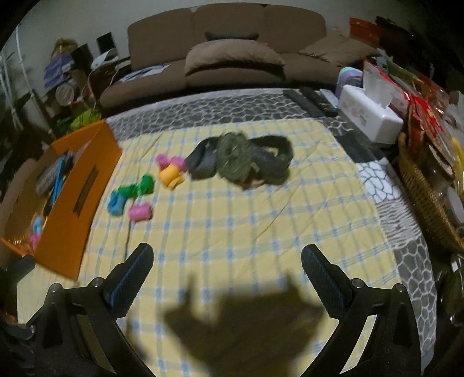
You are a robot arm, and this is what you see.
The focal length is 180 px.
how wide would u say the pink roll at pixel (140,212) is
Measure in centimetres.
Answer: 2.5 cm
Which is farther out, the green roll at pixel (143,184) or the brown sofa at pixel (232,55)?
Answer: the brown sofa
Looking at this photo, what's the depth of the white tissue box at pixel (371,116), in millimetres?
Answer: 270 mm
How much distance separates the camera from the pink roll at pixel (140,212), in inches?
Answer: 9.2 in
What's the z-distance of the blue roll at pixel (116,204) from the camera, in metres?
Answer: 0.238 m
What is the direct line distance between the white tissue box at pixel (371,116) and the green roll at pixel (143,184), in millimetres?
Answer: 476 mm
